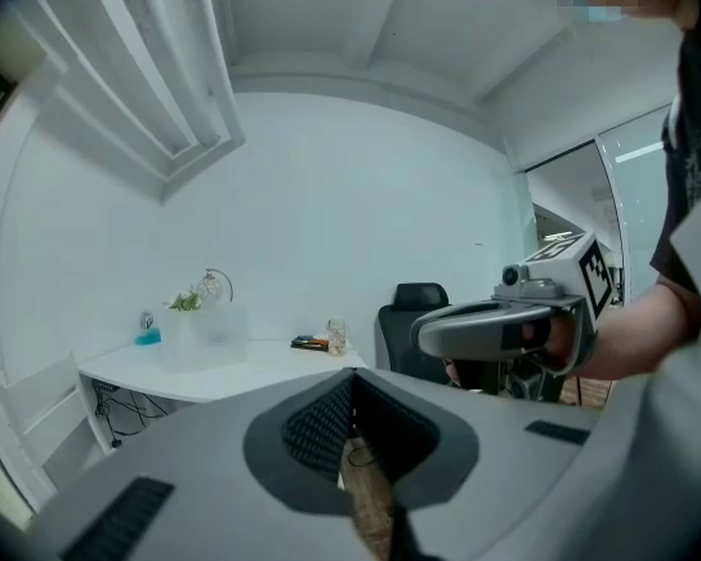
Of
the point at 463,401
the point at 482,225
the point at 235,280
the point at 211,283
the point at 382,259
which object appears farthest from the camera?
the point at 482,225

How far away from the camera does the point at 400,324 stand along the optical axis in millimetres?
1114

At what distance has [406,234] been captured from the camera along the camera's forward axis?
1237 millimetres

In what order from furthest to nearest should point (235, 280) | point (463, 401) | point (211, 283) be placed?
point (235, 280)
point (211, 283)
point (463, 401)

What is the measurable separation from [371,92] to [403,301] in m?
1.708

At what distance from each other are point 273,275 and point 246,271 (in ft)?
0.516

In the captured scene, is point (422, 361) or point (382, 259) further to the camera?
point (382, 259)

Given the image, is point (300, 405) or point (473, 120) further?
point (473, 120)

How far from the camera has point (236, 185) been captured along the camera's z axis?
100.1cm

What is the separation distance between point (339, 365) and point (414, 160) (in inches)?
56.42

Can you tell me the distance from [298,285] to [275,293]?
139 mm

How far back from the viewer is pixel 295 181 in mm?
1079

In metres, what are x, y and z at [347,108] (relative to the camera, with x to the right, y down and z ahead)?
(-0.026, -1.273, 1.151)

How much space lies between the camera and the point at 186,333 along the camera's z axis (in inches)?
27.23

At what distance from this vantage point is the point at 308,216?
1.097m

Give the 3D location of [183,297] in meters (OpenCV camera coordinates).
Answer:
(-0.698, 0.076, 0.670)

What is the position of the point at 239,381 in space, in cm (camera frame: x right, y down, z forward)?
(-37.7, 34.4, 57.1)

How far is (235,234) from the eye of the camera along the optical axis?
1.006 m

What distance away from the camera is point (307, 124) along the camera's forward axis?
3.572 ft

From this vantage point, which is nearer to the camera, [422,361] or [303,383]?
[303,383]

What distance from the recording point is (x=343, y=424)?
0.311ft

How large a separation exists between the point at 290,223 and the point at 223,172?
56.2 cm

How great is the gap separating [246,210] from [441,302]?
1.293m
